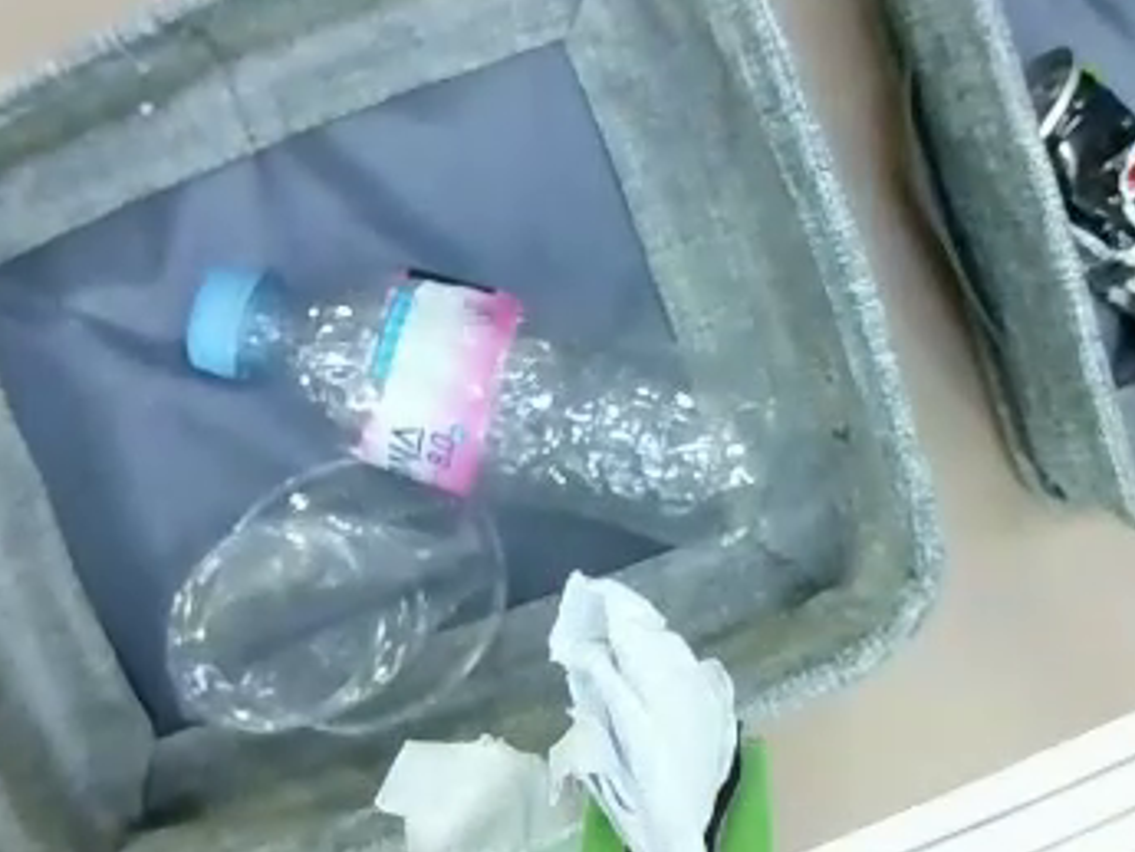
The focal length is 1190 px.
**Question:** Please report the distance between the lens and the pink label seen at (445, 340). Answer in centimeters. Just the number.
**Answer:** 31.3

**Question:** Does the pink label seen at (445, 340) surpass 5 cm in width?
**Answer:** no

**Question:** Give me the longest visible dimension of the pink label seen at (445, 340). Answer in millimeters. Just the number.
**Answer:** 53

